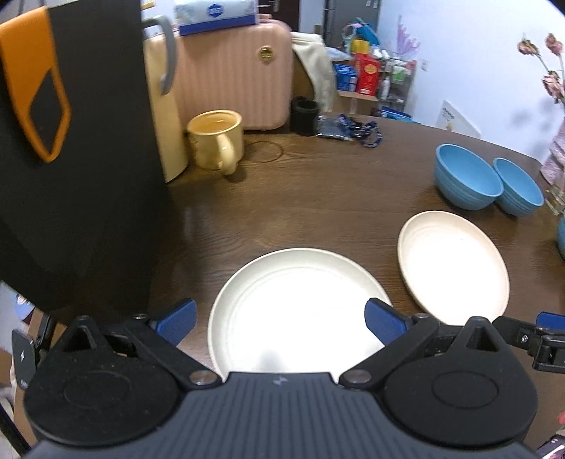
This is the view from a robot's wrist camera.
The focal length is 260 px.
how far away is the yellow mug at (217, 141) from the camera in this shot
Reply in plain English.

The yellow mug at (217, 141) sits 41.4 centimeters from the camera.

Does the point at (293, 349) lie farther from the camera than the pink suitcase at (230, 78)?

nope

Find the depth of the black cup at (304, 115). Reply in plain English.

Relative to the camera, the black cup at (304, 115) sits at a depth of 51.6 centimeters.

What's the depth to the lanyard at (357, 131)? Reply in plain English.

The z-distance from the camera to the lanyard at (357, 131) is 55.9 centimeters.

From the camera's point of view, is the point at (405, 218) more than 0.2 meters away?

yep

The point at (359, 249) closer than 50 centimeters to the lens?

yep

